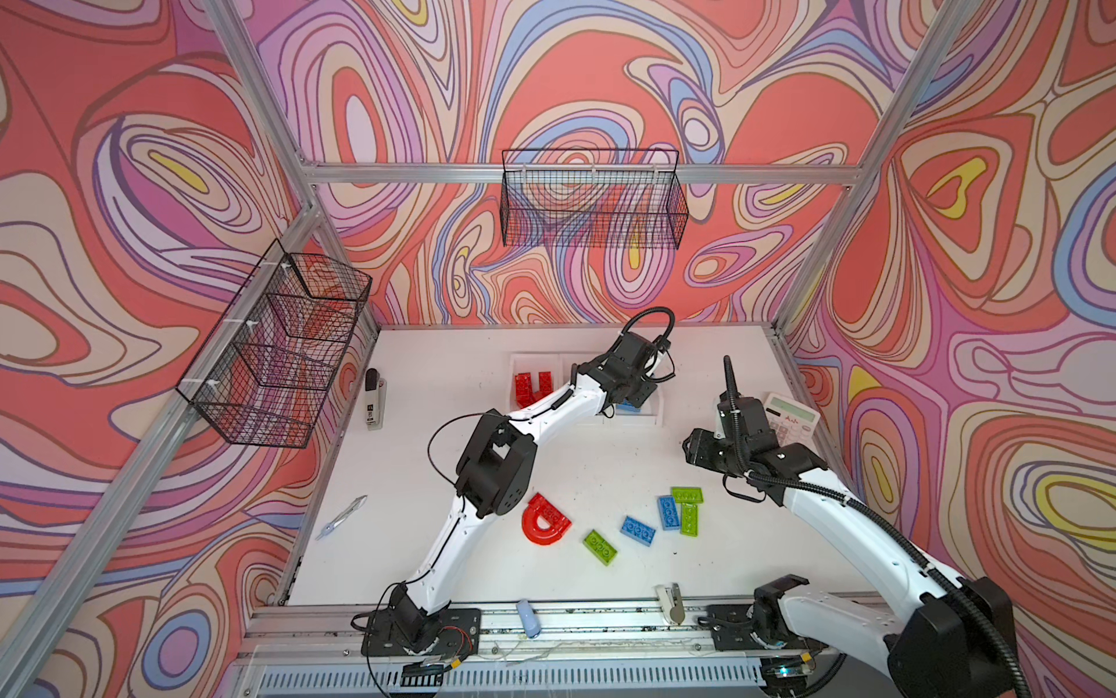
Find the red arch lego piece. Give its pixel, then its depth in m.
(542, 524), 0.865 m
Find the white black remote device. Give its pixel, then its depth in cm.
(375, 387), 104.2 cm
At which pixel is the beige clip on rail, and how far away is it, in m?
(672, 609), 0.753 m
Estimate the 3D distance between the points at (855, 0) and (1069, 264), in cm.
55.2
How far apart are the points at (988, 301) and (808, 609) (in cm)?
55.3
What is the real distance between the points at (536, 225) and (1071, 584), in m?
1.08
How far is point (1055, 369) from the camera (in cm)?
57.5
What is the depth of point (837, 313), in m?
1.04
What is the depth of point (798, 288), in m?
1.17
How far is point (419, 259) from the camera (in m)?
1.11
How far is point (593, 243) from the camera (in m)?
1.10
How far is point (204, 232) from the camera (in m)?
0.68
